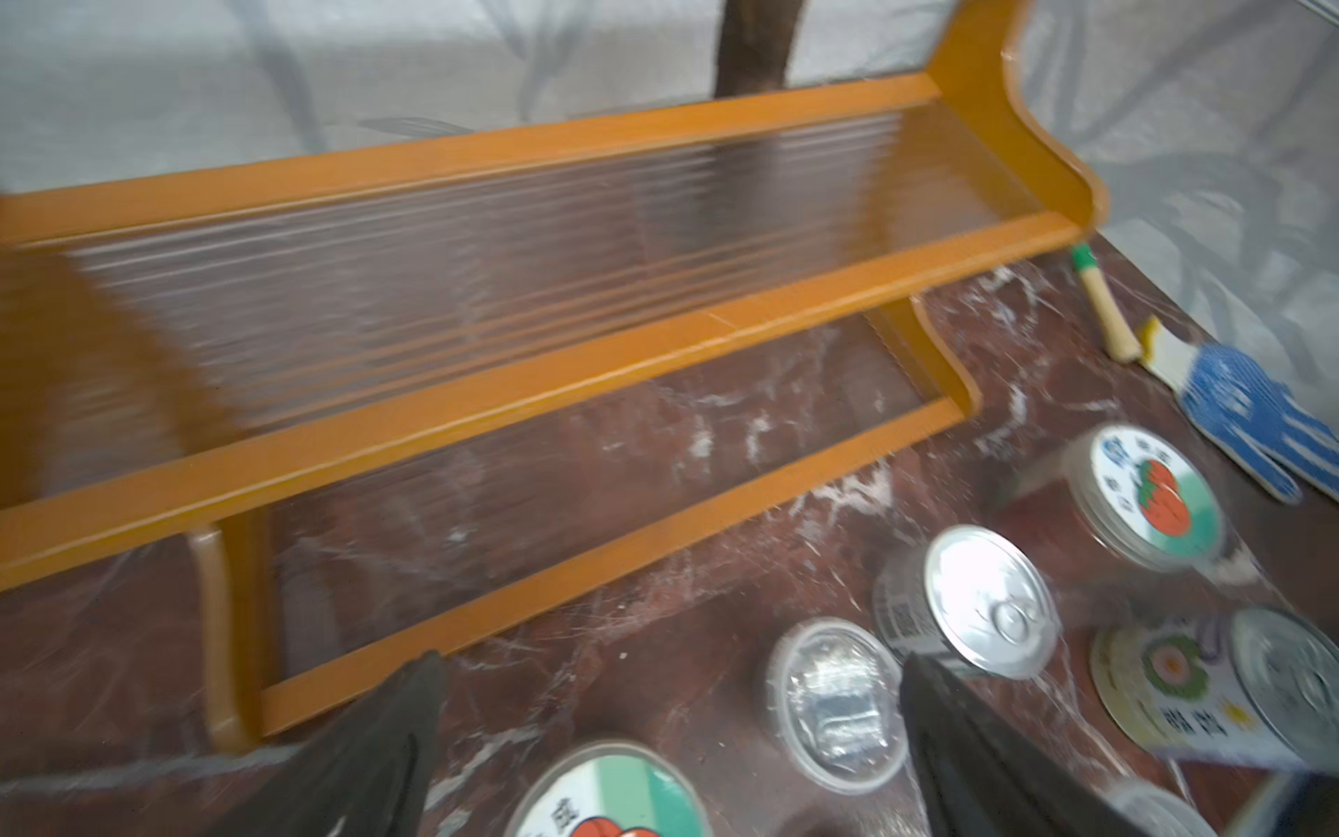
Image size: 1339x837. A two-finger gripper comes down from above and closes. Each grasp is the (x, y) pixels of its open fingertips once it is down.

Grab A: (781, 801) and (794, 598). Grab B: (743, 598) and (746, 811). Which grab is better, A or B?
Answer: A

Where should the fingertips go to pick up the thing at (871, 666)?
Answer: [[801, 603], [819, 812]]

